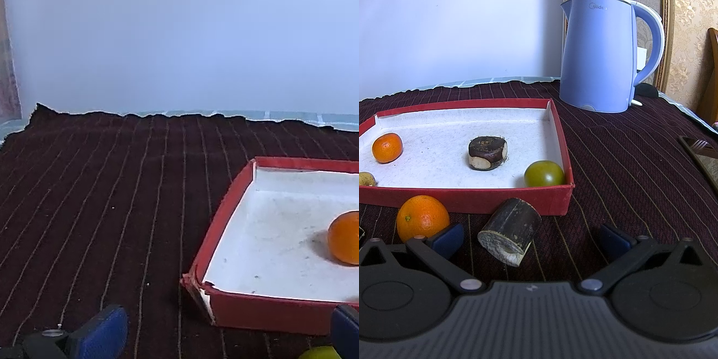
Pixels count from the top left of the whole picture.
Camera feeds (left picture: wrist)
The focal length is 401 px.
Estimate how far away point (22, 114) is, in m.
1.099
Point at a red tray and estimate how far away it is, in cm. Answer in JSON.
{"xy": [287, 315], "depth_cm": 21.0}
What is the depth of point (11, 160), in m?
0.497
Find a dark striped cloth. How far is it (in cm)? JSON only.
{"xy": [46, 233], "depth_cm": 32.7}
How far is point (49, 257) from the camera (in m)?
0.295
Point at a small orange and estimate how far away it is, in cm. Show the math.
Pixel: (357, 238)
Edge pixels: (357, 210), (357, 266)
Size in pixels = 266 − 210 = 56 px
Physical size ≈ 4.0 cm
Distance from the camera = focal length × physical size / size in pixels = 401 × 4.0 / 56 = 28.6 cm
